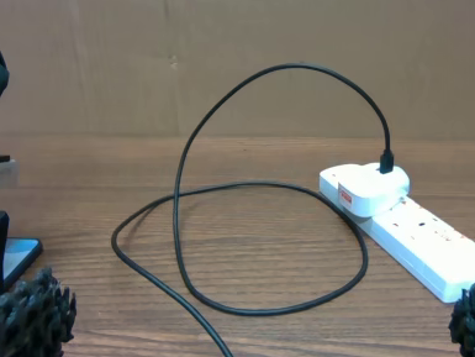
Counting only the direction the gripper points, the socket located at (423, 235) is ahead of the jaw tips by 23.3 cm.
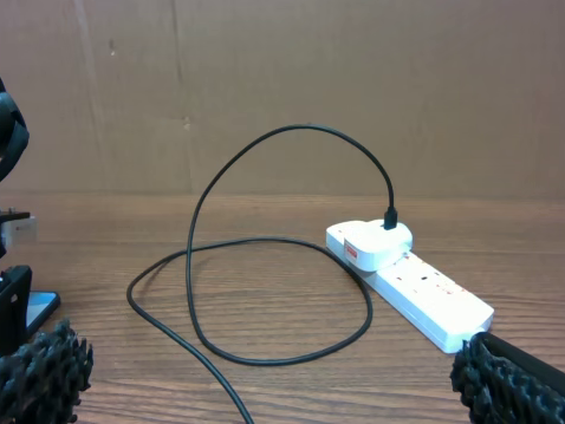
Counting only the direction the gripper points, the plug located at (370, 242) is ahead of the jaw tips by 27.4 cm.
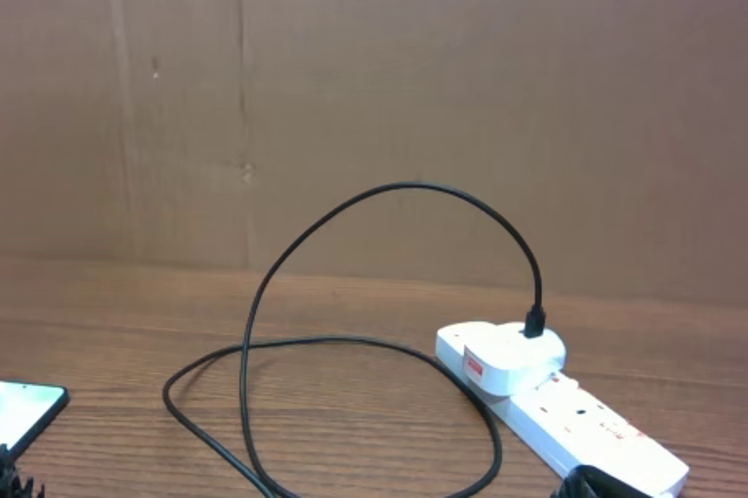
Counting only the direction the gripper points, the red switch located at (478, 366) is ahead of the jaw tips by 26.1 cm.
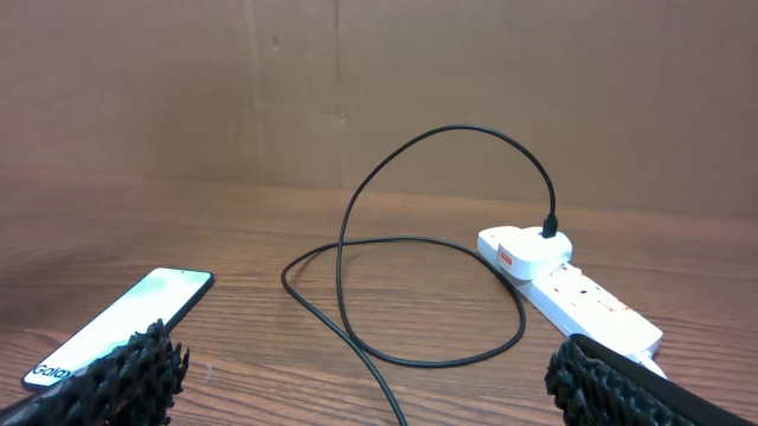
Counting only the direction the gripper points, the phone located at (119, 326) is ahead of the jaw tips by 19.9 cm.
